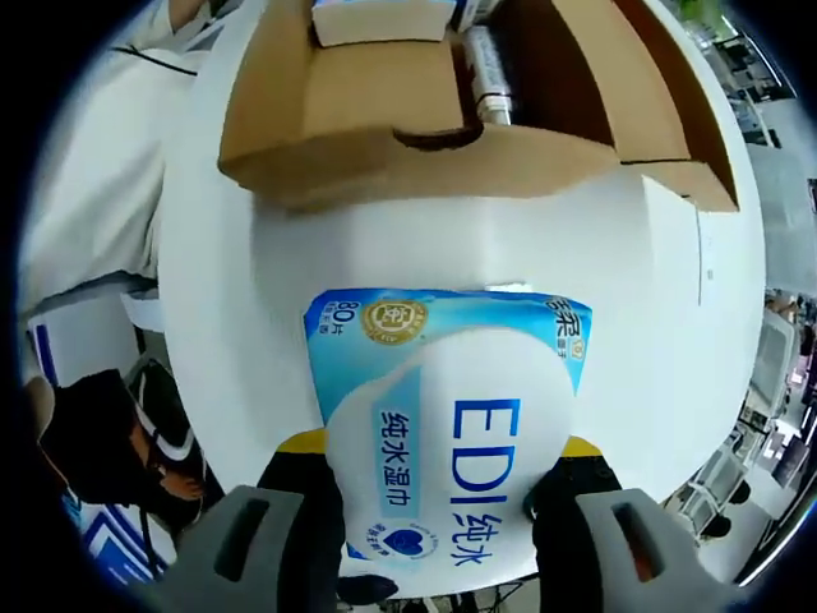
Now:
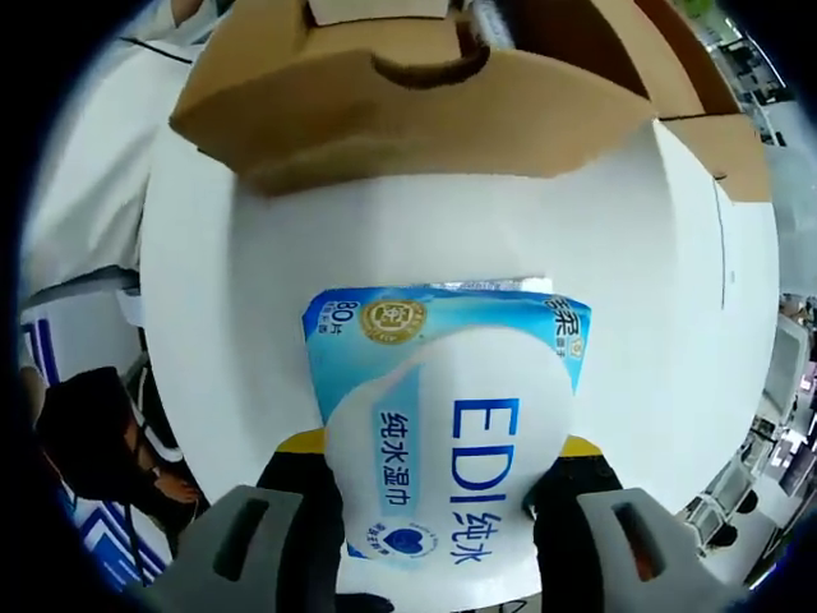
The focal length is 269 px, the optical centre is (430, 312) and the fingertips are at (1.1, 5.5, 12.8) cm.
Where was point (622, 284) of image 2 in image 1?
[601, 286]
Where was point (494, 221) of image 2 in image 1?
[486, 233]
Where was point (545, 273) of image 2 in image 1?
[525, 280]
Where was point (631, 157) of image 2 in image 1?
[610, 181]
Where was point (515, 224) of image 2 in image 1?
[502, 237]
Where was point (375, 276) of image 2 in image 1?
[375, 278]
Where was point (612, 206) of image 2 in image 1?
[591, 221]
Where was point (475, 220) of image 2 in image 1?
[468, 234]
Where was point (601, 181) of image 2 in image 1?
[584, 200]
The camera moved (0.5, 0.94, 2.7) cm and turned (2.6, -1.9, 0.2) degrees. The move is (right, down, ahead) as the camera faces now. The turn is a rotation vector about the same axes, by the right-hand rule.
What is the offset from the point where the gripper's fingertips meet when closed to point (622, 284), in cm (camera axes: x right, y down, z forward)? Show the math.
Same point in image 1: (601, 286)
Lens distortion: too large to triangulate
Depth: about 14.9 cm
Right of the camera: about 13.1 cm
Down from the camera: about -2.0 cm
From the fingertips = (right, down, depth) - fingertips = (13.1, -2.0, 14.9) - (1.1, 5.5, 12.8) = (12.0, -7.5, 2.1) cm
Between the fingers? no
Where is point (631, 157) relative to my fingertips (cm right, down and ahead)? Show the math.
Same point in image 1: (610, 181)
Lens distortion: too large to triangulate
Depth: about 13.7 cm
Right of the camera: about 15.4 cm
Down from the camera: about -11.9 cm
From the fingertips = (right, down, depth) - fingertips = (15.4, -11.9, 13.7) - (1.1, 5.5, 12.8) = (14.3, -17.4, 0.9) cm
Between the fingers? no
